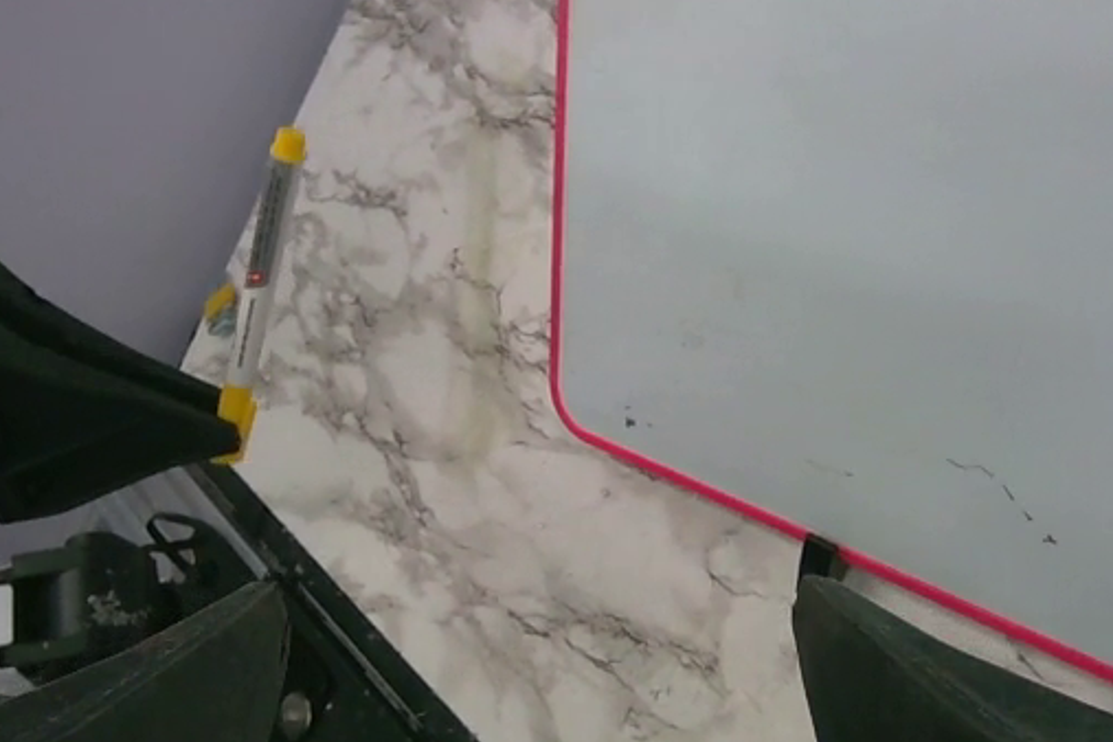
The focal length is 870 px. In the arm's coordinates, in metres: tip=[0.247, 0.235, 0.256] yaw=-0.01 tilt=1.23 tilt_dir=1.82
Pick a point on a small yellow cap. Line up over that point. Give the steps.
Small yellow cap: at (233, 405)
Where the gripper would land: (915, 663)
Error right in the image ≈ -0.192 m
Error up in the image ≈ 0.097 m
Image right, in the arm's axes = (cos(yaw), sin(yaw)) = (cos(-0.01), sin(-0.01)) = (1.000, -0.010)
Image up, in the arm's axes = (-sin(yaw), cos(yaw)) = (0.010, 1.000)
Move = error right × image right + error up × image up = -0.192 × (1.000, -0.010) + 0.097 × (0.010, 1.000) = (-0.191, 0.099) m
Goal = tip + move = (0.247, 0.235) + (-0.191, 0.099) = (0.056, 0.334) m
Distance to move = √((-0.191)² + 0.099²) = 0.215 m
Already lined up (within 0.02 m)? 0.215 ≥ 0.02, so no
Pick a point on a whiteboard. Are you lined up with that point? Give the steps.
Whiteboard: at (912, 246)
Where the gripper would land: (915, 663)
Error right in the image ≈ 0.038 m
Error up in the image ≈ 0.127 m
Image right, in the arm's axes = (cos(yaw), sin(yaw)) = (cos(-0.01), sin(-0.01)) = (1.000, -0.010)
Image up, in the arm's axes = (-sin(yaw), cos(yaw)) = (0.010, 1.000)
Move = error right × image right + error up × image up = 0.038 × (1.000, -0.010) + 0.127 × (0.010, 1.000) = (0.039, 0.127) m
Goal = tip + move = (0.247, 0.235) + (0.039, 0.127) = (0.286, 0.362) m
Distance to move = √(0.039² + 0.127²) = 0.133 m
Lined up (within 0.02 m)? 0.133 ≥ 0.02, so no
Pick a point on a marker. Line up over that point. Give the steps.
Marker: at (288, 152)
Where the gripper would land: (915, 663)
Error right in the image ≈ -0.125 m
Error up in the image ≈ 0.160 m
Image right, in the arm's axes = (cos(yaw), sin(yaw)) = (cos(-0.01), sin(-0.01)) = (1.000, -0.010)
Image up, in the arm's axes = (-sin(yaw), cos(yaw)) = (0.010, 1.000)
Move = error right × image right + error up × image up = -0.125 × (1.000, -0.010) + 0.160 × (0.010, 1.000) = (-0.123, 0.161) m
Goal = tip + move = (0.247, 0.235) + (-0.123, 0.161) = (0.124, 0.396) m
Distance to move = √((-0.123)² + 0.161²) = 0.203 m
Already lined up (within 0.02 m)? 0.203 ≥ 0.02, so no
